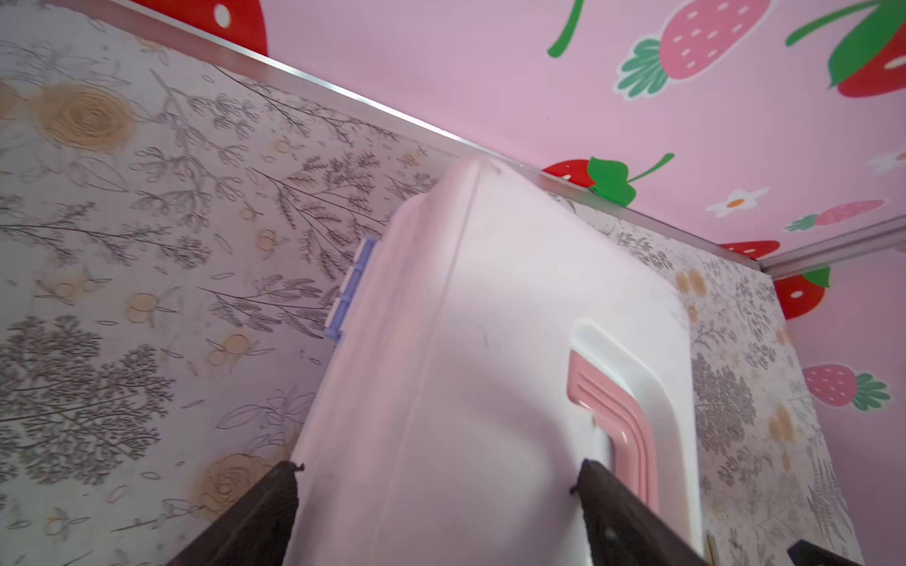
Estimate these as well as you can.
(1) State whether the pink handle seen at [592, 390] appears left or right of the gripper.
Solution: right
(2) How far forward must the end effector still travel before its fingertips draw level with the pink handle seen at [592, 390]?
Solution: 3.4 centimeters
